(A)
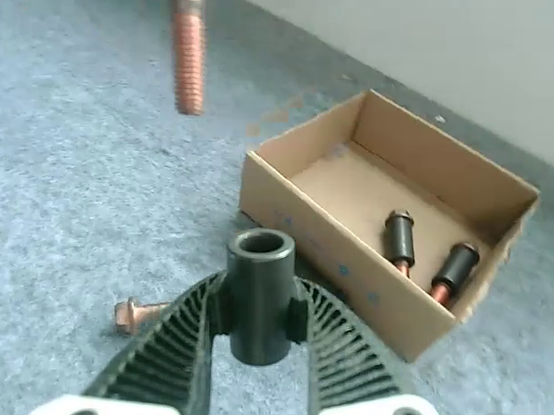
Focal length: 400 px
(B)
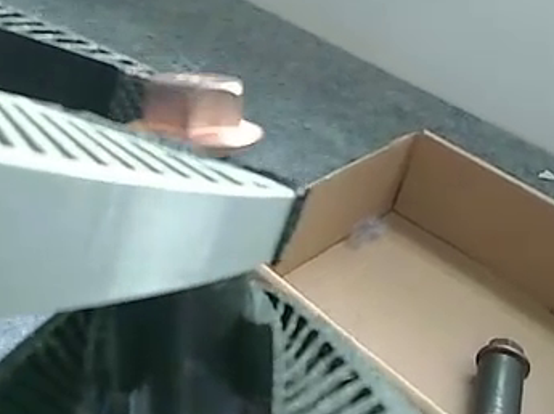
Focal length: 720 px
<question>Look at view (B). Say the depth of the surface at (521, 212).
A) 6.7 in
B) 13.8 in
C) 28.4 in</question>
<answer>B</answer>
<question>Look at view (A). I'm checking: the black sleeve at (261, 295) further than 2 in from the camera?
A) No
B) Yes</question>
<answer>B</answer>
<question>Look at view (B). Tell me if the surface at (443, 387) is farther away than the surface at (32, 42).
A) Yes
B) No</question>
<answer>A</answer>
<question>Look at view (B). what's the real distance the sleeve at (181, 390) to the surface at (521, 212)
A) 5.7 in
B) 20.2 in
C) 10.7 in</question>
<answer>C</answer>
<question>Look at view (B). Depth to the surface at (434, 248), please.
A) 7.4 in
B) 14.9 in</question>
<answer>B</answer>
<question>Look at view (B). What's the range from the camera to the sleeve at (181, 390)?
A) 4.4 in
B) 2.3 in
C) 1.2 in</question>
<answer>A</answer>
